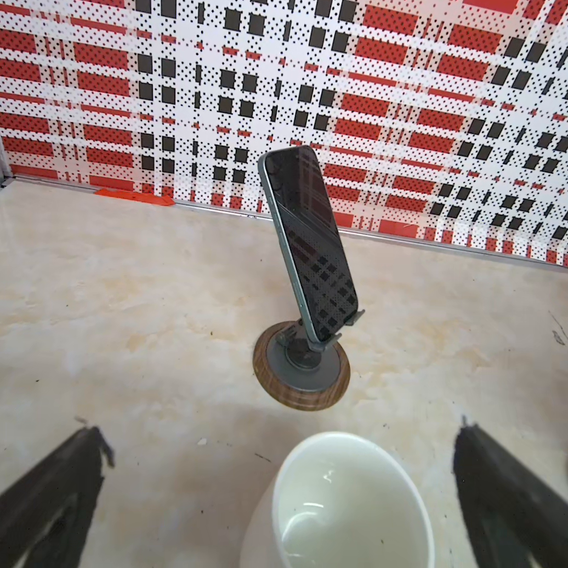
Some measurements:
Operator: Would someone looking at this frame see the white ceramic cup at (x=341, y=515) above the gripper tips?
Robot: no
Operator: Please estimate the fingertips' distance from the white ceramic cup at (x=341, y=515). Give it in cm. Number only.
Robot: 18.3
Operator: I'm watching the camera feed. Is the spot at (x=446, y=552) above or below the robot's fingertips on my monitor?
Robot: below
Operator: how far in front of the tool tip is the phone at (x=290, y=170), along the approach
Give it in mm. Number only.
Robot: 223
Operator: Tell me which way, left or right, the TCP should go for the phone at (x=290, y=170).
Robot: right
